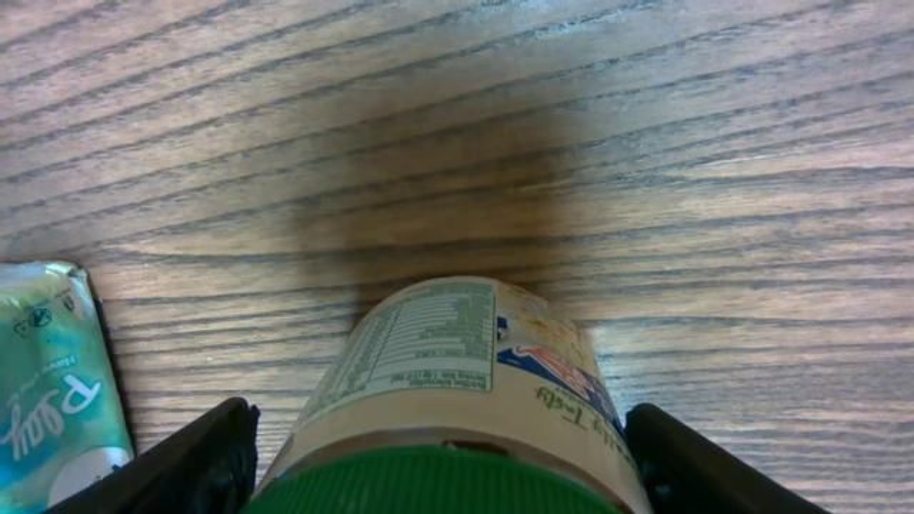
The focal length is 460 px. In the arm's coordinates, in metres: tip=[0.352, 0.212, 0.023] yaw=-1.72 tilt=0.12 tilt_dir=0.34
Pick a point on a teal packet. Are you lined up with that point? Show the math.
Teal packet: pixel (64, 440)
Where the gripper would land: (459, 352)
Offset right in the picture ≈ -0.099 m
Offset up in the picture ≈ -0.019 m
Picture right, in the arm's axes = (cos(yaw), sin(yaw)) = (cos(-1.72), sin(-1.72)) = (-0.149, -0.989)
Picture up, in the arm's axes = (-sin(yaw), cos(yaw)) = (0.989, -0.149)
Move = offset right · picture right + offset up · picture up = -0.099 · (-0.149, -0.989) + (-0.019) · (0.989, -0.149) = (-0.004, 0.101) m
New position = tip + move = (0.352, 0.212) + (-0.004, 0.101) = (0.348, 0.313) m
Length of the move = √((-0.004)² + 0.101²) = 0.101 m
Lined up (within 0.02 m)? 0.101 ≥ 0.02, so no
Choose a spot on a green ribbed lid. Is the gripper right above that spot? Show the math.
Green ribbed lid: pixel (420, 479)
Where the gripper would land: (459, 352)
Offset right in the picture ≈ -0.002 m
Offset up in the picture ≈ 0.021 m, after correcting for the viewing angle (in raw pixels, the point is below the landing spot)
Picture right, in the arm's axes = (cos(yaw), sin(yaw)) = (cos(-1.72), sin(-1.72)) = (-0.149, -0.989)
Picture up, in the arm's axes = (-sin(yaw), cos(yaw)) = (0.989, -0.149)
Move = offset right · picture right + offset up · picture up = -0.002 · (-0.149, -0.989) + 0.021 · (0.989, -0.149) = (0.021, -0.001) m
New position = tip + move = (0.352, 0.212) + (0.021, -0.001) = (0.373, 0.211) m
Length of the move = √(0.021² + (-0.001)²) = 0.021 m
Lined up (within 0.02 m)? 0.021 ≥ 0.02, so no
